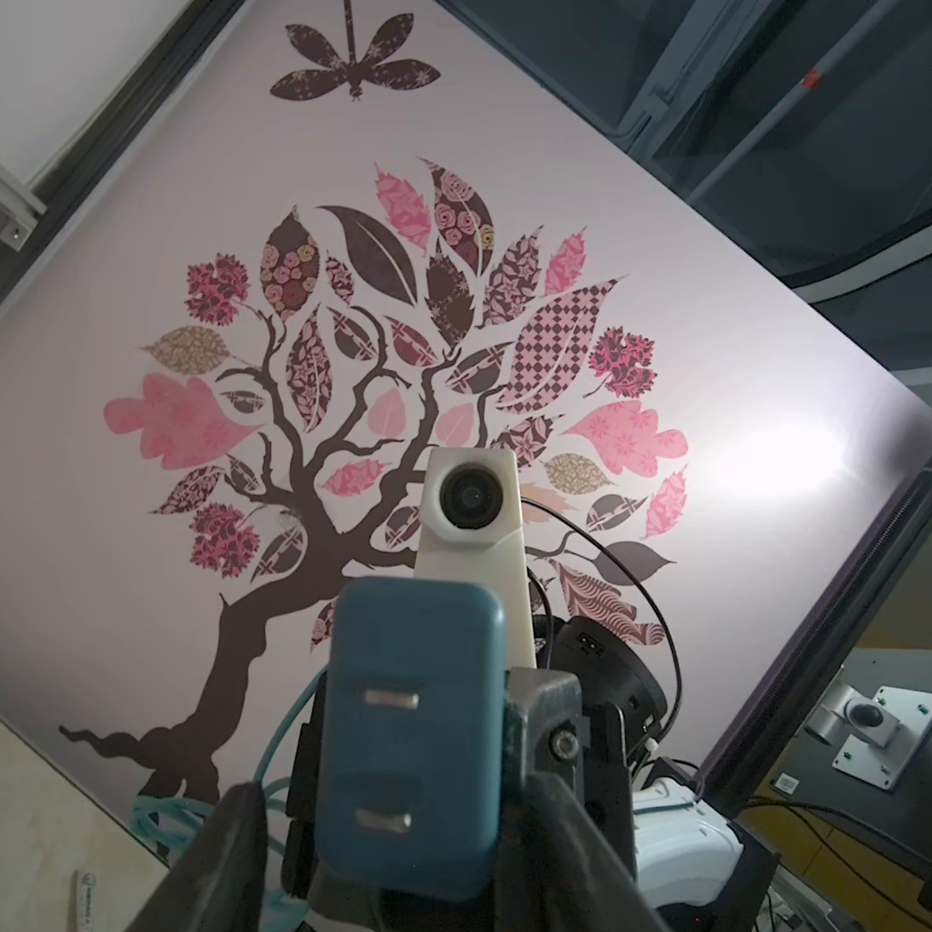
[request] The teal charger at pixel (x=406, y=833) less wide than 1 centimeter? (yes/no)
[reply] no
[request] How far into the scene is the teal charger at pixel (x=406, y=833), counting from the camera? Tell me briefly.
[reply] Looks like 8.0 centimeters.
